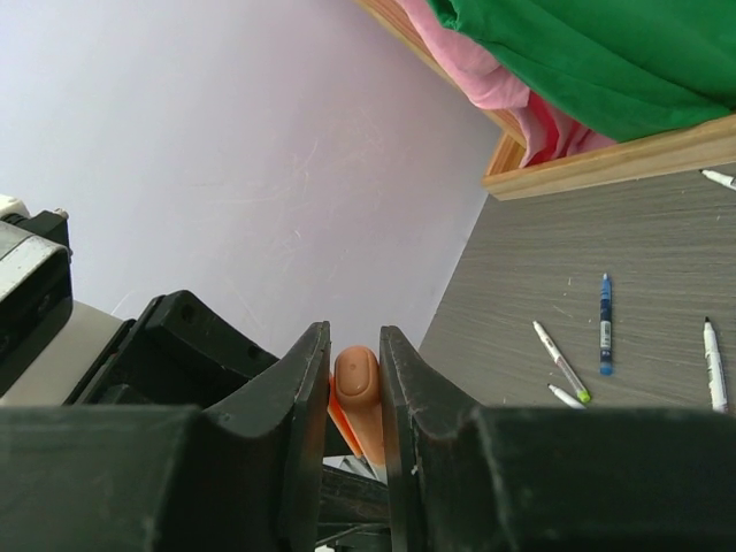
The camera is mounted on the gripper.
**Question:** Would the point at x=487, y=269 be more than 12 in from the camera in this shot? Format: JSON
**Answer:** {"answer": true}

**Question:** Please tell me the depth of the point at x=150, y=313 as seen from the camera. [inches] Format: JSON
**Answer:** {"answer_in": 7.1}

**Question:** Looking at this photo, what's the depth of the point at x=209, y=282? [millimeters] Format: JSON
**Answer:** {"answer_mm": 673}

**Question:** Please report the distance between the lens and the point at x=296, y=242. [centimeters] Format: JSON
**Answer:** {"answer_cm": 71.9}

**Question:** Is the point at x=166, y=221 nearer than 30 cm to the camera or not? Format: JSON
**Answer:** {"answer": false}

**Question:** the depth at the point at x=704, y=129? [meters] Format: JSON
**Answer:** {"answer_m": 0.434}

